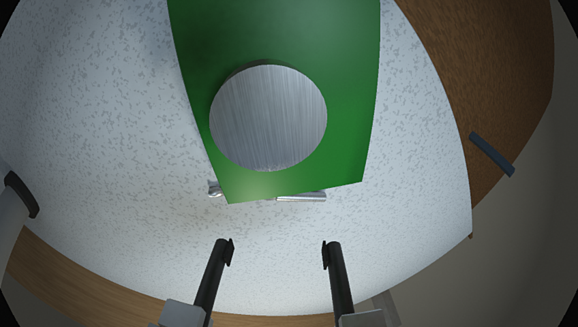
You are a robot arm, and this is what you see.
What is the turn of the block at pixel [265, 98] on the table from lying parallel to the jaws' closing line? 86 degrees
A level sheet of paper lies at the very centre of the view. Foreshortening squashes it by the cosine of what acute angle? 39 degrees
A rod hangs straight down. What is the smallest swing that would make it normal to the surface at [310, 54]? 0 degrees
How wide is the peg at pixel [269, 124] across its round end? 1.2 inches
